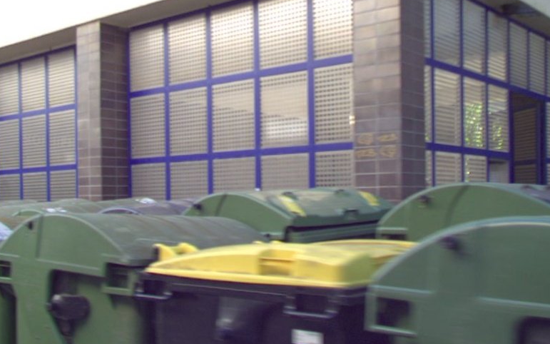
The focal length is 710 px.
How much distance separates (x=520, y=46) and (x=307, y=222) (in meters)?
6.65

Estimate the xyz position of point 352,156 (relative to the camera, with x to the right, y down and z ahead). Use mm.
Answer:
(776, -147, 7370)

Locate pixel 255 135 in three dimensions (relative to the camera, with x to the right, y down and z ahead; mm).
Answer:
(-233, -399, 8079)

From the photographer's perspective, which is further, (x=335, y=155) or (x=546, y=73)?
(x=546, y=73)

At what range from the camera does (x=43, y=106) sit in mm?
10888

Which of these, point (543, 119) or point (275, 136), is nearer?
point (275, 136)

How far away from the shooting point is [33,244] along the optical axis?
3340 mm

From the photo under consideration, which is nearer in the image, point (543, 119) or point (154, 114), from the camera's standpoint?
point (154, 114)

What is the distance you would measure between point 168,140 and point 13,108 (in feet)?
12.4

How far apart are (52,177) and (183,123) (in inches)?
116

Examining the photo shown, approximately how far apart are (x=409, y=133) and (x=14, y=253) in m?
4.12

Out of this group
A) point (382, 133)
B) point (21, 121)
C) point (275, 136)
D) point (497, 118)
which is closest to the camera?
point (382, 133)

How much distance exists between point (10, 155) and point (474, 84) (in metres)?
7.31

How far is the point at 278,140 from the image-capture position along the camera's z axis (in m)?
7.94

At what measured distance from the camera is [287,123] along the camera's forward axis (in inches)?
314

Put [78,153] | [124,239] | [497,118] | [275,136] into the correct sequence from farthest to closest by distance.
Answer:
[78,153], [497,118], [275,136], [124,239]

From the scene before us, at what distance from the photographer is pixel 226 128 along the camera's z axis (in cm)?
840

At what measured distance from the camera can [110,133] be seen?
30.5 ft

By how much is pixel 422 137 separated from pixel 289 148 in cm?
165

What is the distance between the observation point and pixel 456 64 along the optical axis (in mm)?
7998

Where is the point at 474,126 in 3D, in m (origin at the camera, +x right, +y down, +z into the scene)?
(2.26, -0.50, 8.37)

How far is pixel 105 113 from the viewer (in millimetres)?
9181

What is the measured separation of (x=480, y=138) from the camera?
851cm
